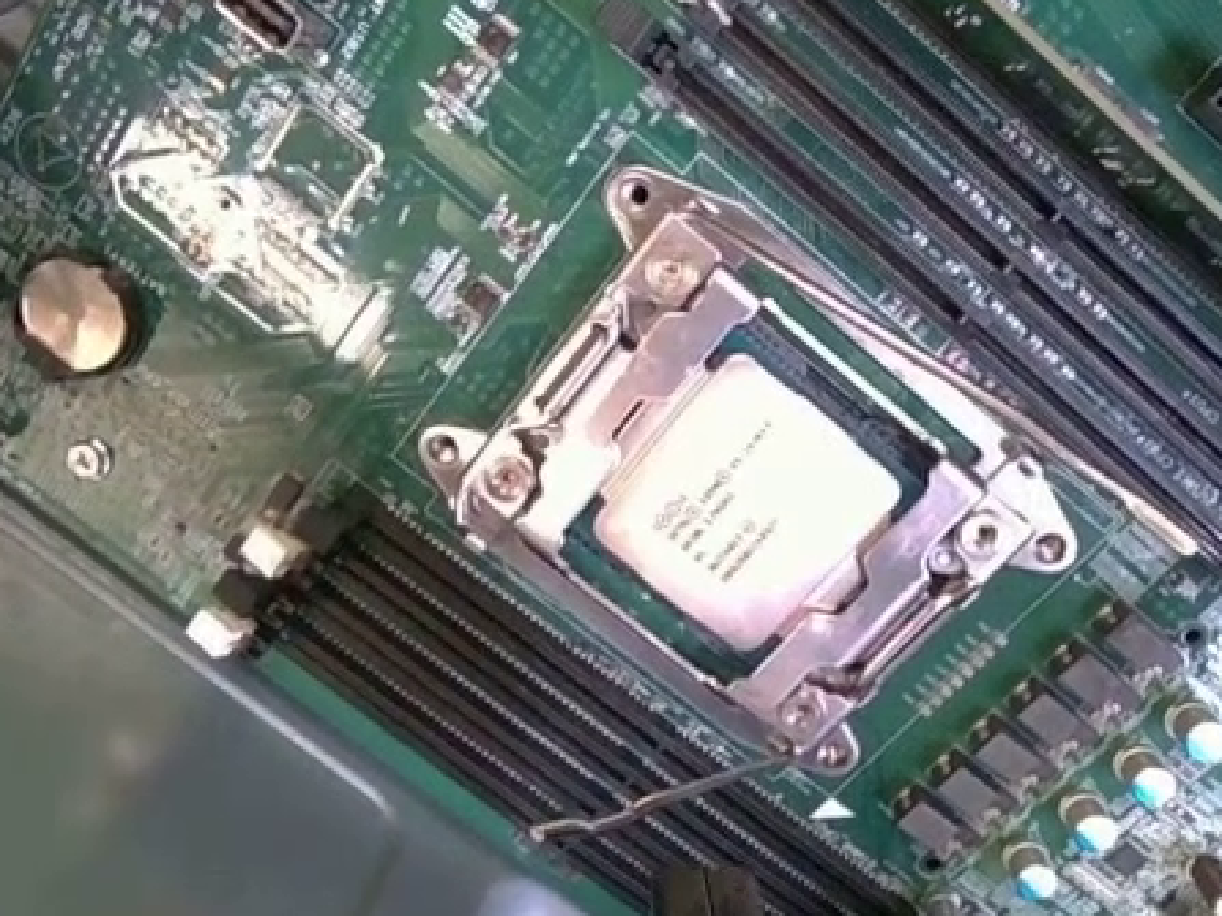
What's the actual width across the chip at (753, 499)?
[1] 4 cm
[2] 2 cm
Answer: [1] 4 cm
What's the distance to the green motherboard from the camera position?
[1] 18 cm
[2] 13 cm
Answer: [1] 18 cm
camera to the chip at (753, 499) distance pls
[1] 19 cm
[2] 40 cm
Answer: [1] 19 cm
